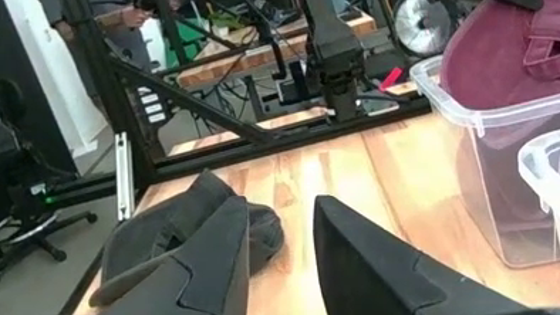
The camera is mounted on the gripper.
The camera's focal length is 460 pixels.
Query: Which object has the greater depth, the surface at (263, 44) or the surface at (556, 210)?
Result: surface at (263, 44)
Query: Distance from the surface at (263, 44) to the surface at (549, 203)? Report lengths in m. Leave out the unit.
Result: 1.650
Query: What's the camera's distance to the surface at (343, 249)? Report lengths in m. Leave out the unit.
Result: 0.085
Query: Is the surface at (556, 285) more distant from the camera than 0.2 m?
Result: yes
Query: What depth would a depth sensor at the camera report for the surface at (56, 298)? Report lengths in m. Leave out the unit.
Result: 2.158
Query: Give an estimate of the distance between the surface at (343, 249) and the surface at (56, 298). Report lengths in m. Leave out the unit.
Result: 2.431
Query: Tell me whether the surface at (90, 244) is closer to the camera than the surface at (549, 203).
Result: no
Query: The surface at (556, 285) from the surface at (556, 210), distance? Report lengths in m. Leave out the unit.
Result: 0.182
